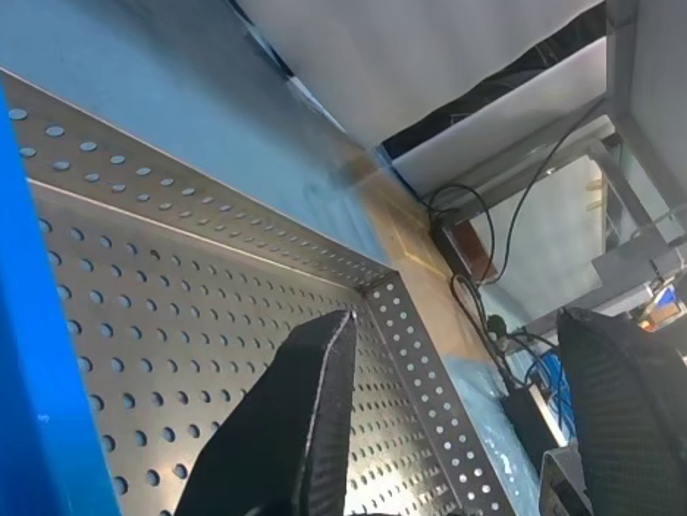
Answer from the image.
Prompt: How far into the scene is the surface at 361,281, counting from the camera?
Response: 0.491 m

Prompt: Depth estimate for the surface at 27,481, please.
Response: 0.104 m

Prompt: So is the surface at 357,512 further from the camera than 0.75 m, would you say? Return a boolean.
Response: False

Prompt: Is distance camera to the surface at 15,150 smaller than 0.07 m? Return a boolean.
Response: False

Prompt: Give me the depth of the surface at 303,380.
Response: 0.079 m

Prompt: Order the surface at 206,215 and the surface at 573,363 by distance to the camera: which is closest?
Response: The surface at 573,363

